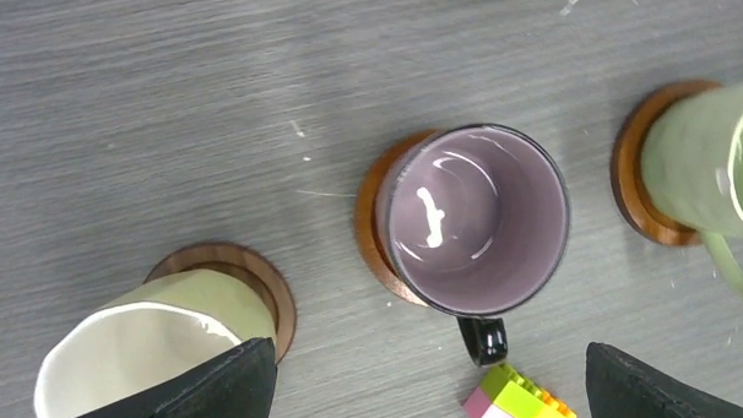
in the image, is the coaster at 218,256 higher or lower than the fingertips higher
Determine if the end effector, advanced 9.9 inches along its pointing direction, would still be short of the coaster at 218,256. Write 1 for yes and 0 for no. 0
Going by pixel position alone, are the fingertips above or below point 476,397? above
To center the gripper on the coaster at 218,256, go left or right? left
